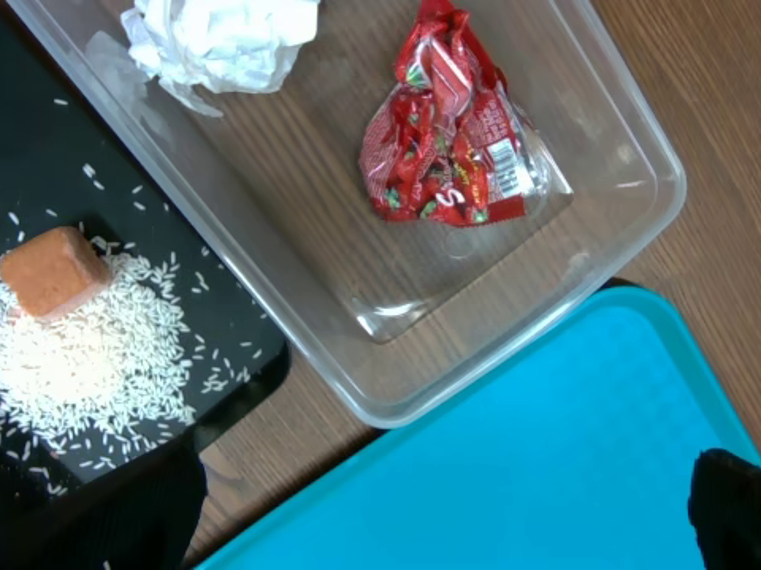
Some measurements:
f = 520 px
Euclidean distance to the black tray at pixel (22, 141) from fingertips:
308 millimeters.
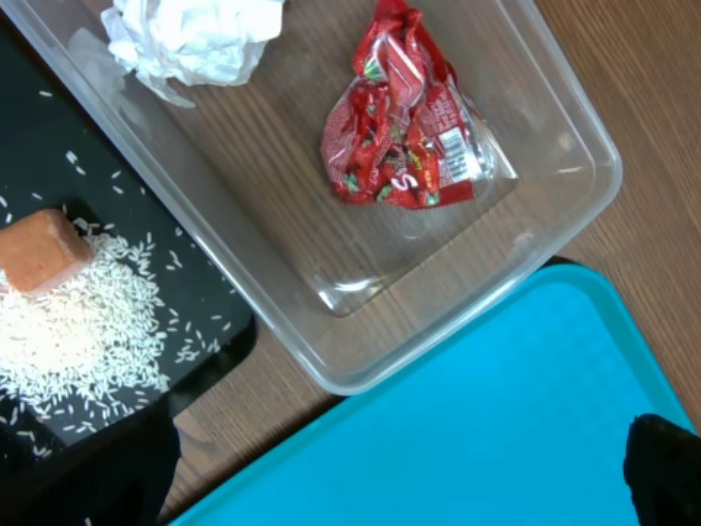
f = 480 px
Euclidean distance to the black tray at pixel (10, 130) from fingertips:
308 millimeters.
